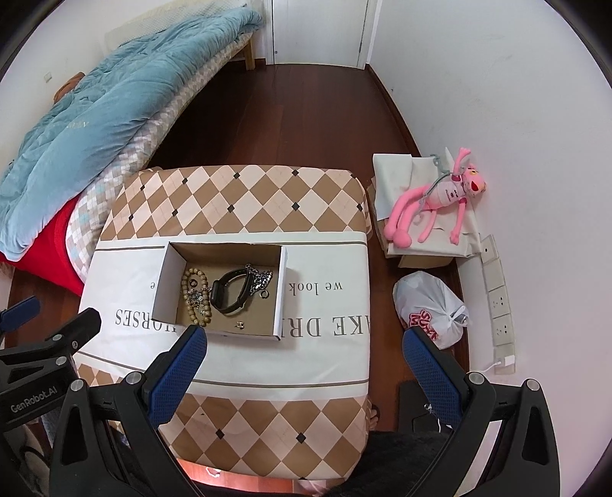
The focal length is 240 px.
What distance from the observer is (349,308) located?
0.357 meters

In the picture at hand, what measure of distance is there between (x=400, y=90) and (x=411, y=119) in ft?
0.970

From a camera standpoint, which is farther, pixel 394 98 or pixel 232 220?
pixel 394 98

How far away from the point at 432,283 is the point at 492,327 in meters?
0.269

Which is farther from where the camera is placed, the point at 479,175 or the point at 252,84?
the point at 252,84

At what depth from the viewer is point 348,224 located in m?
0.417

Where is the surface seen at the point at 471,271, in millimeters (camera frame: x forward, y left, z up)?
(697, -604, -40)

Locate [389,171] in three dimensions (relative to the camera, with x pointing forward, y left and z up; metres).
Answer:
(0.802, -0.320, 0.331)

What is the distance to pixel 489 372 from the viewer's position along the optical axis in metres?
0.525

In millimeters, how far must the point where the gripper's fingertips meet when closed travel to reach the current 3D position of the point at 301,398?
236

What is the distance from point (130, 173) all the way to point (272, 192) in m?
0.453

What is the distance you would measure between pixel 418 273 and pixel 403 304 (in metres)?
0.137

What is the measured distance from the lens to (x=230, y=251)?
1.098 ft

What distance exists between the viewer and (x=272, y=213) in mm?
421

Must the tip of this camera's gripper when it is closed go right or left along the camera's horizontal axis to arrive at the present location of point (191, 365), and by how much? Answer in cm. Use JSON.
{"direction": "left", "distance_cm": 5.2}

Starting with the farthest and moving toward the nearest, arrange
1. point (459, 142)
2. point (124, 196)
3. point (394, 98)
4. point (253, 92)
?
point (253, 92) > point (394, 98) > point (459, 142) > point (124, 196)

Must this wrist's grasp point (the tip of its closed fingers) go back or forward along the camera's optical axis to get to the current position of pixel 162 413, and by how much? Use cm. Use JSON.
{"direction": "back", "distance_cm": 6.8}

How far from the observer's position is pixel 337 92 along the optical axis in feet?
4.668

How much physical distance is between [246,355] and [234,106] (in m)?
1.596

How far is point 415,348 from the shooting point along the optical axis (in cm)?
9.4

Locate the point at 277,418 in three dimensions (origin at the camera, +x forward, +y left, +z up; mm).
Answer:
(286, 39, -230)

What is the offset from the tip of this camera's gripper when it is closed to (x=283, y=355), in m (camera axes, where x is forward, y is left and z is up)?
(0.196, 0.031, -0.103)

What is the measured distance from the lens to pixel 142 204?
0.427 m

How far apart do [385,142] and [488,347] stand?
1170 mm

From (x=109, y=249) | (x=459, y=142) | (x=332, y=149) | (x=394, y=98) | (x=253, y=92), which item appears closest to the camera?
(x=109, y=249)

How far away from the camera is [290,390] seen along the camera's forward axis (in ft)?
0.997

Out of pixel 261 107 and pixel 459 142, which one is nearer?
pixel 459 142
